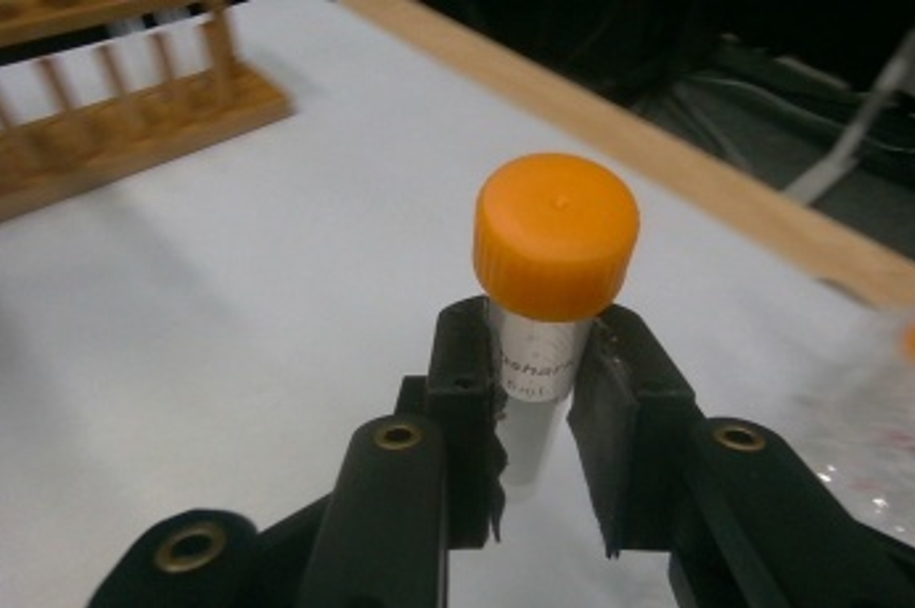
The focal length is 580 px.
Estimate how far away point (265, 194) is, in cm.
36.2
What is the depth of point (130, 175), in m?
0.363
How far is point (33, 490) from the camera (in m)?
0.232
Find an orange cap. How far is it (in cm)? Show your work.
Position in the image: (559, 210)
Endpoints: (537, 319), (569, 156)
Size in the image = sqrt((569 - 537)^2 + (319 - 156)^2) = 166 px
Physical size ≈ 2.1 cm
Depth = focal length * physical size / size in the image = 580 * 2.1 / 166 = 7.3 cm
